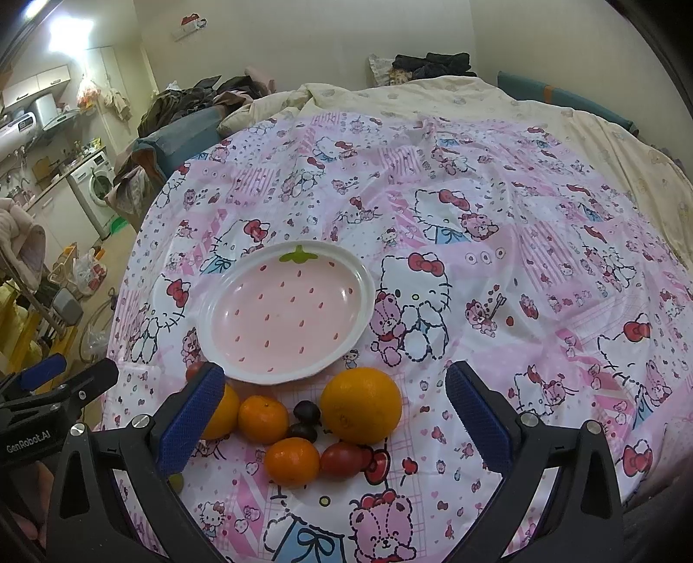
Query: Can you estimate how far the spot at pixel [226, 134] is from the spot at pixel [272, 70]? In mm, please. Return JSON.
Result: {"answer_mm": 768}
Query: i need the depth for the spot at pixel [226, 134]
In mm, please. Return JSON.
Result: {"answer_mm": 738}
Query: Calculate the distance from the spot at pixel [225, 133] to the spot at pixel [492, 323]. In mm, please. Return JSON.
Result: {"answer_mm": 917}
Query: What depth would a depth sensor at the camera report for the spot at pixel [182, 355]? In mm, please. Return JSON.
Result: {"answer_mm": 268}
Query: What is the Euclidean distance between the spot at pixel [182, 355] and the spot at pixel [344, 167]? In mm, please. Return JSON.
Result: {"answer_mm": 456}
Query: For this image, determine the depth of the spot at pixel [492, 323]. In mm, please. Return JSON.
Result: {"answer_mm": 246}
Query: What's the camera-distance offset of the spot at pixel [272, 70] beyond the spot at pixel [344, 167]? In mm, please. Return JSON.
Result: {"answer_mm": 569}
